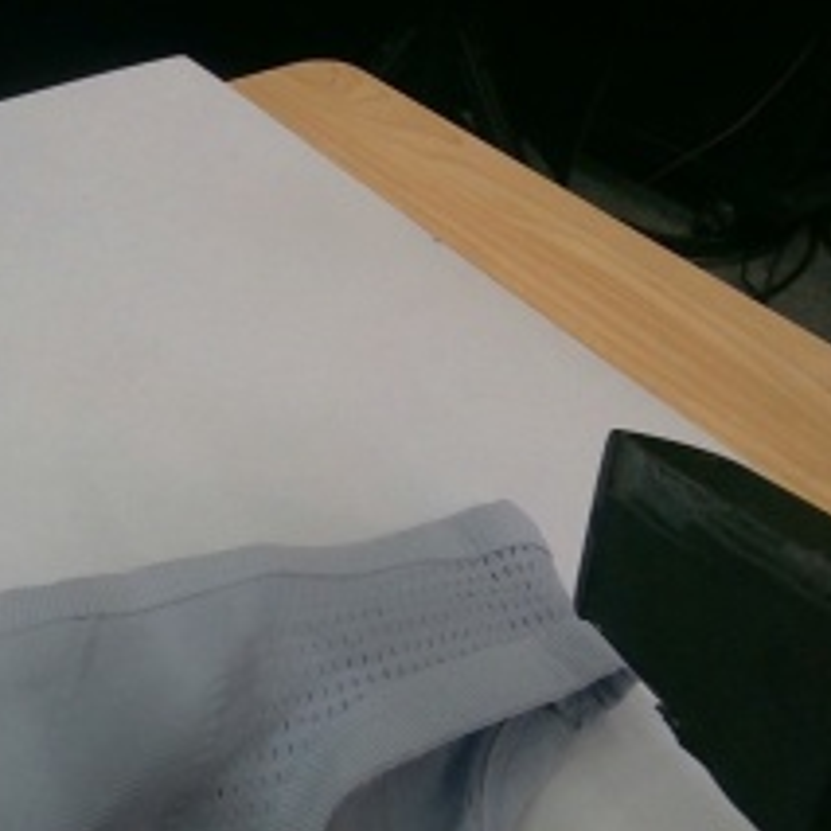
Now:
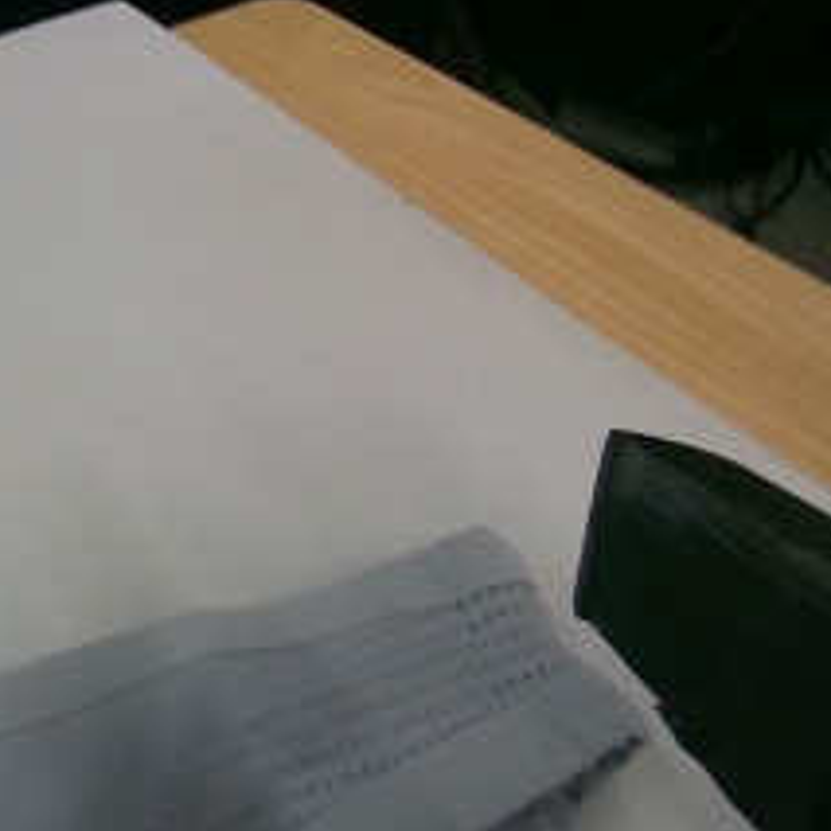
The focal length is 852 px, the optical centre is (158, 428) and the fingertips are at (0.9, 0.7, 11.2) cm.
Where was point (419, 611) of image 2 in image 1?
[450, 560]
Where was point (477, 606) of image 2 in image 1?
[499, 561]
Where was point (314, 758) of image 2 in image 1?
[358, 658]
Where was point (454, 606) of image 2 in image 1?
[480, 559]
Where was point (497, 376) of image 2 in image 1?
[513, 389]
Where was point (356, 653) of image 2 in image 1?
[396, 587]
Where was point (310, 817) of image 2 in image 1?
[355, 700]
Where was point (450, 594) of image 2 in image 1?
[477, 550]
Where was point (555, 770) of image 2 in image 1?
[558, 686]
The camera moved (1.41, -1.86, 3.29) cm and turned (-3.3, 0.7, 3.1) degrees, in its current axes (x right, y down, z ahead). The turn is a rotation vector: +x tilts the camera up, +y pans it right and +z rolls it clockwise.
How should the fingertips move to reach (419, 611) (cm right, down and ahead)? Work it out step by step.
Same point in image 1: (450, 560)
Lens distortion: small
Corrected for the turn = (450, 560) rotated by (3.3, -0.7, -3.1) degrees = (442, 494)
Disparity in y = 494 − 611 = -117 px
Pixels from centre = 494 − 428 = 66 px
Depth = (focal length × move down − pixels from centre × move ahead) ÷ disparity = (852 × (-1.86) − 66 × 3.29) ÷ (-117) = (-1584.72 − 217.14) ÷ (-117) = -1801.86 ÷ (-117) = 15.4 cm
Right of the camera = (x − centre x) × depth ÷ focal length = (419 − 158) × 15.4 ÷ 852 = 4.7 cm
Down from the camera = (y − centre y) × depth ÷ focal length = (611 − 428) × 15.4 ÷ 852 = 3.3 cm
From the fingertips = (right, down, depth) − fingertips = (4.7, 3.3, 15.4) − (0.9, 0.7, 11.2) = (3.8, 2.6, 4.2) cm
Would closing now pinch that exact spot? no
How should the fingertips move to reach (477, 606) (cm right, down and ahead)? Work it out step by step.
Same point in image 1: (499, 561)
Lens distortion: small
Corrected for the turn = (499, 561) rotated by (3.3, -0.7, -3.1) degrees = (490, 493)
Disparity in y = 493 − 606 = -113 px
Pixels from centre = 493 − 428 = 65 px
Depth = (focal length × move down − pixels from centre × move ahead) ÷ disparity = (852 × (-1.86) − 65 × 3.29) ÷ (-113) = (-1584.72 − 213.85) ÷ (-113) = -1798.57 ÷ (-113) = 15.9 cm
Right of the camera = (x − centre x) × depth ÷ focal length = (477 − 158) × 15.9 ÷ 852 = 6.0 cm
Down from the camera = (y − centre y) × depth ÷ focal length = (606 − 428) × 15.9 ÷ 852 = 3.3 cm
From the fingertips = (right, down, depth) − fingertips = (6.0, 3.3, 15.9) − (0.9, 0.7, 11.2) = (5.1, 2.6, 4.7) cm
Would closing now pinch that exact spot? no
